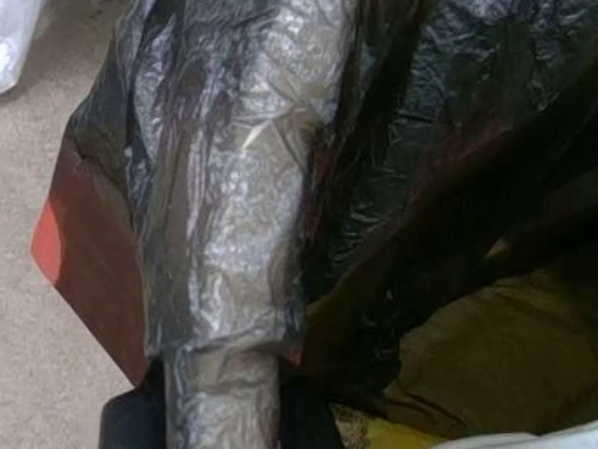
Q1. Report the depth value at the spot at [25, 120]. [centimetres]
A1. 81.8 cm

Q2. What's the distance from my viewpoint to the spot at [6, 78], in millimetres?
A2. 822 mm

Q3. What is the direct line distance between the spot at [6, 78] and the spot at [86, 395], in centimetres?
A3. 37.4 cm

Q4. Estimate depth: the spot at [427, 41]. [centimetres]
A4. 15.8 cm

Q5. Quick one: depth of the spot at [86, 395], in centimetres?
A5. 60.0 cm

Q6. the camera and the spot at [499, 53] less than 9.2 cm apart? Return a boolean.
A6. false

